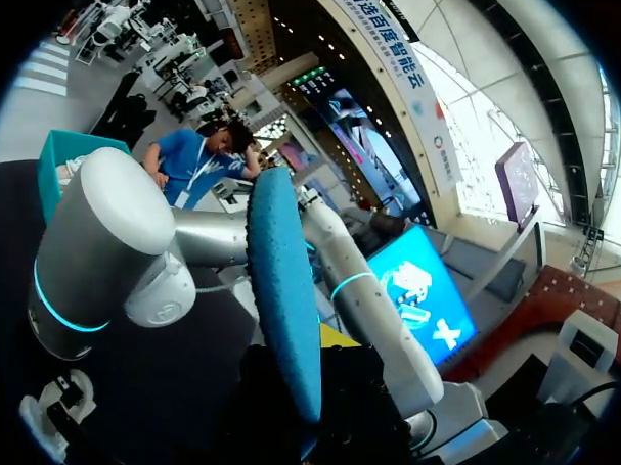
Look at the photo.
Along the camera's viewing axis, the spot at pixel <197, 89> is 380 cm out.
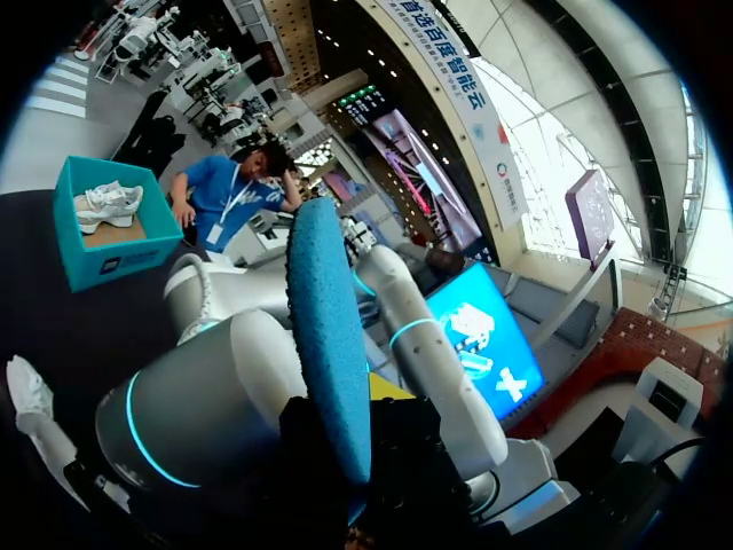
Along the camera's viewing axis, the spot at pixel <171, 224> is 54 cm out.
